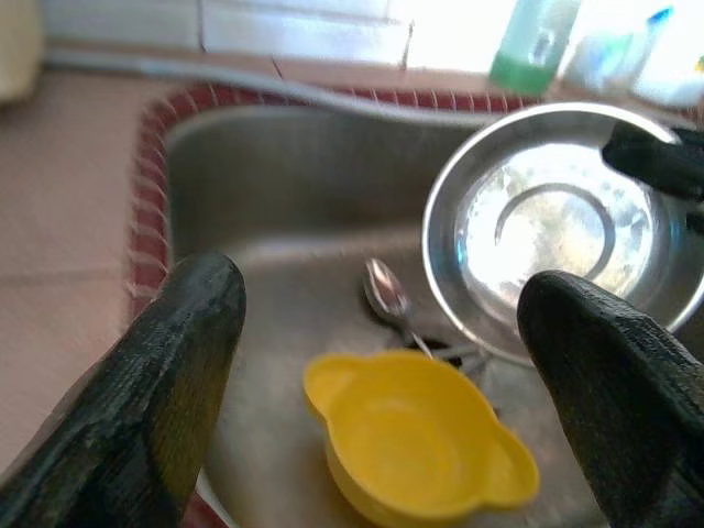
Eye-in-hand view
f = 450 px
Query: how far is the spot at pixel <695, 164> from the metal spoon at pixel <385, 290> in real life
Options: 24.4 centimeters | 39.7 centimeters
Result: 24.4 centimeters
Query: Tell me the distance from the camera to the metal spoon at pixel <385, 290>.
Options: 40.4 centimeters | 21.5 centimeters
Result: 40.4 centimeters
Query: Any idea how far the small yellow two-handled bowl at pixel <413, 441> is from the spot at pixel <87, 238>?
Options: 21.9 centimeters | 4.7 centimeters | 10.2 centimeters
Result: 21.9 centimeters
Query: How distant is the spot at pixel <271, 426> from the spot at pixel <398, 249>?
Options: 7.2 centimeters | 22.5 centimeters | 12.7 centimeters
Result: 22.5 centimeters
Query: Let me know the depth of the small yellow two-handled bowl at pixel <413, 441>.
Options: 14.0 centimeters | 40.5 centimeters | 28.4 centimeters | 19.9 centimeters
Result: 28.4 centimeters
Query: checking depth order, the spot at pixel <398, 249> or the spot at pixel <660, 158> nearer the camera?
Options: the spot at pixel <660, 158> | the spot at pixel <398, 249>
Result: the spot at pixel <660, 158>
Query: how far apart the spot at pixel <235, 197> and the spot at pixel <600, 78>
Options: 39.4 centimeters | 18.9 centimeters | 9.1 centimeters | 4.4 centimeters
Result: 39.4 centimeters
